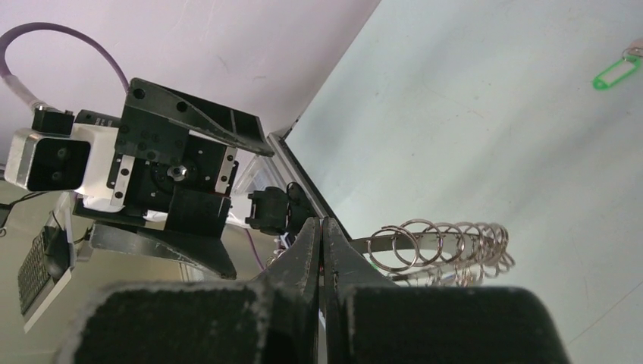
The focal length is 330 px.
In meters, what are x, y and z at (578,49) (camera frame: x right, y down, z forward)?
(0.347, -0.182, 0.440)

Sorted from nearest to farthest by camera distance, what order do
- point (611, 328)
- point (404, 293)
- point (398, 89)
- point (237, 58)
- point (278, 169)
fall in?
1. point (404, 293)
2. point (611, 328)
3. point (398, 89)
4. point (237, 58)
5. point (278, 169)

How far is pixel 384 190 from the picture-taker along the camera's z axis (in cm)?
60.6

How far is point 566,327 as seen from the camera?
1.247 feet

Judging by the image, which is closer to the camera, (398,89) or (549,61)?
(549,61)

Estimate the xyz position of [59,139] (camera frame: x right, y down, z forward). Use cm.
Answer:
(-19.2, -3.2, 23.4)

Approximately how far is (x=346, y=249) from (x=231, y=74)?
757 mm

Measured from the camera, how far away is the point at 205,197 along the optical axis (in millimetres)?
285

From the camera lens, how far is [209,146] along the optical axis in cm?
29.1

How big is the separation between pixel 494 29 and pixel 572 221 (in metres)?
0.328

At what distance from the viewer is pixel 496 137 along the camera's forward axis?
0.488 meters

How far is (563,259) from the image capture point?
397 millimetres

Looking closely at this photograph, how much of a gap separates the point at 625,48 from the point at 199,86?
753 millimetres

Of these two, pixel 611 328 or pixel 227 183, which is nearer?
pixel 227 183

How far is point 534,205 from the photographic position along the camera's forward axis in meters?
0.432

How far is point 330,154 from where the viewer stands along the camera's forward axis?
0.731m

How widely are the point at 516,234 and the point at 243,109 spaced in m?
0.669

